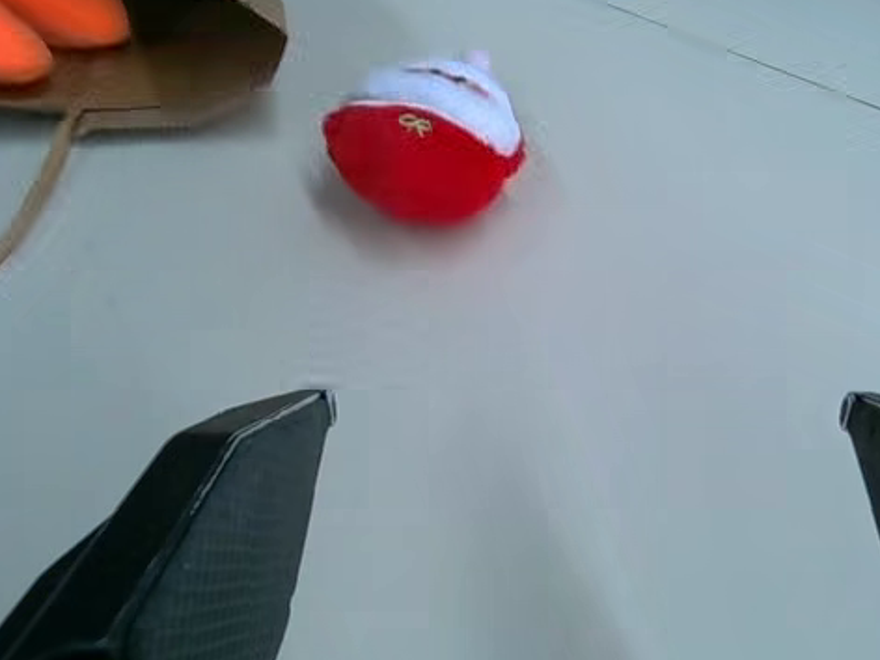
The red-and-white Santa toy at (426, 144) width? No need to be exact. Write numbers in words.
Five centimetres

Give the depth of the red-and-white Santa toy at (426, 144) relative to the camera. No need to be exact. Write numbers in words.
Twenty centimetres

